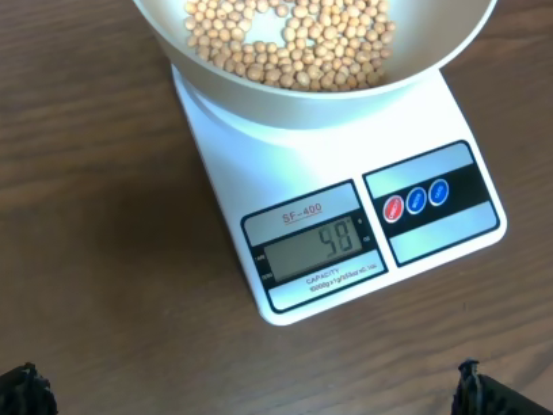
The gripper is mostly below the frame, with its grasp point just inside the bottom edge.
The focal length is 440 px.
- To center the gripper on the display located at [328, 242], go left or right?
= right
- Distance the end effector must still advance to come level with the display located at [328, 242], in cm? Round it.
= 15
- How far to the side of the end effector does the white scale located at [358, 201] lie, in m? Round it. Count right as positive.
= +0.06
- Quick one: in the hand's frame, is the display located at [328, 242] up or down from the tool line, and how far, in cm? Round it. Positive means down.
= +3
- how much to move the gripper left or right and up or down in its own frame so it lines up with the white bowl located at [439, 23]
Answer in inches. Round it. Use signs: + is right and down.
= (+4, -3)
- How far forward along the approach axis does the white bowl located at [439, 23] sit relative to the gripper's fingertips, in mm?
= 172
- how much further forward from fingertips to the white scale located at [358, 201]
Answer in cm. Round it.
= 16
